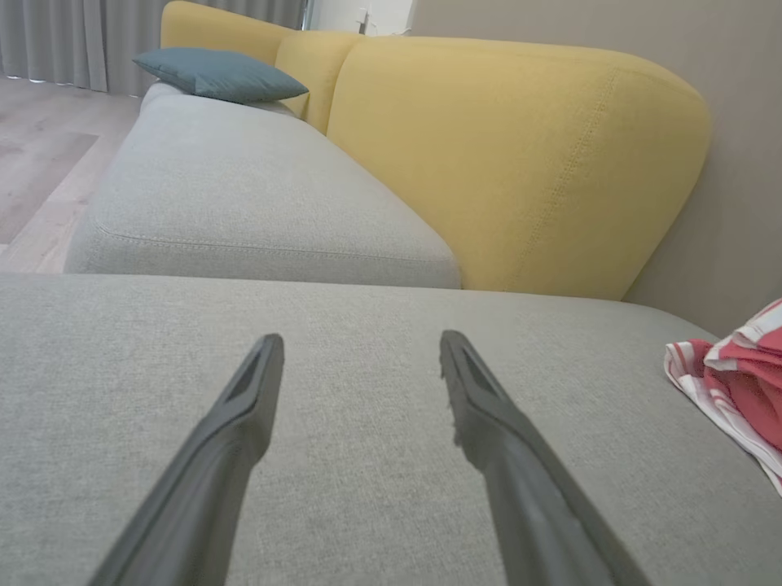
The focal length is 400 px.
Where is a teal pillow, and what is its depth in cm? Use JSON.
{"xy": [226, 76], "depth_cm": 136.3}
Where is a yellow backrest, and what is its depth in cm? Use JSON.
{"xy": [534, 141], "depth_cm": 57.8}
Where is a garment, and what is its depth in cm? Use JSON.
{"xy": [780, 383], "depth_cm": 28.4}
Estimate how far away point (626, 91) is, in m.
0.514
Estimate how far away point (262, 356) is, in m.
0.094
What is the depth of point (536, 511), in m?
0.059
